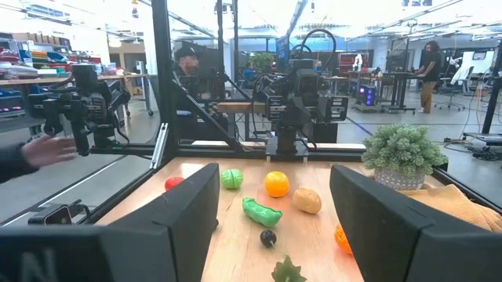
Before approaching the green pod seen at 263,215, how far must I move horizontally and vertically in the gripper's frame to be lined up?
0.012 metres right and 0.218 metres down

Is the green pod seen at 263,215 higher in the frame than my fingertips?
No

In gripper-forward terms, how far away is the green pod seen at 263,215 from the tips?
About 0.263 metres

